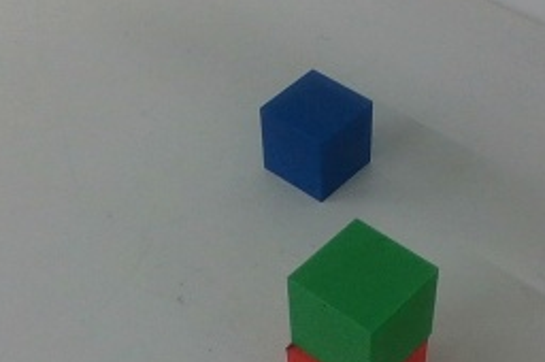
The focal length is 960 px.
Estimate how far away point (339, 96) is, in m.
0.584
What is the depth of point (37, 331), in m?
0.541
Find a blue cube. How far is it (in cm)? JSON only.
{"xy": [318, 130], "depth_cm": 56.7}
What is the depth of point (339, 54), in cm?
69.1
